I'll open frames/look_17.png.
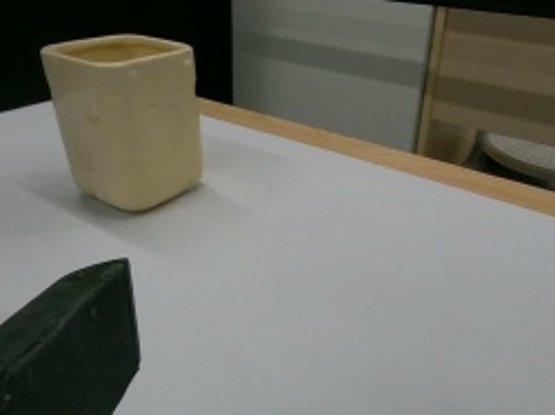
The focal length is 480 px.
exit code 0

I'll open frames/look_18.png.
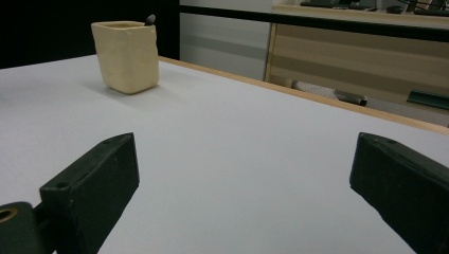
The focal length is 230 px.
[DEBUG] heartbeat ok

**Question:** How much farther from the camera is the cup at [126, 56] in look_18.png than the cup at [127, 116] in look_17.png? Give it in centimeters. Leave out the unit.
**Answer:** 5.1

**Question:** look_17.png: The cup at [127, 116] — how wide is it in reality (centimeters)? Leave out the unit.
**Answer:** 9.9

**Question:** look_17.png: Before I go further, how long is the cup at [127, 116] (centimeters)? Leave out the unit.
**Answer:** 13.8

